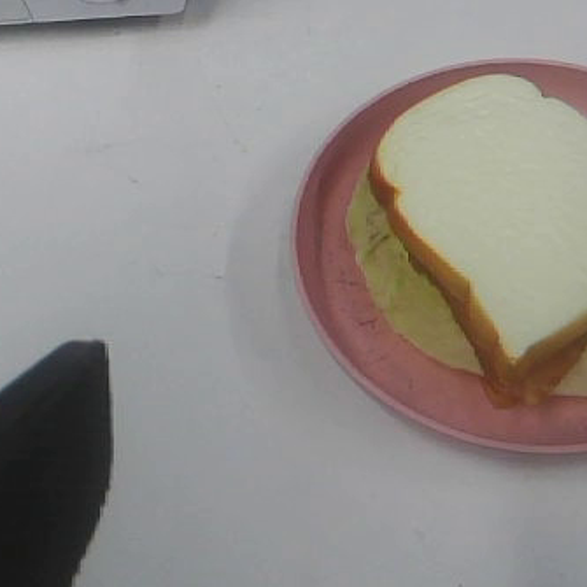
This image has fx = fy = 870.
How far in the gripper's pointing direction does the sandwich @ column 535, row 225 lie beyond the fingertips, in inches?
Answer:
Approximately 9.0in
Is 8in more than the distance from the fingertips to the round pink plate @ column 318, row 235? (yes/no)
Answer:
No
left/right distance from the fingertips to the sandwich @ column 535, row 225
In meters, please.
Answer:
0.075m to the right
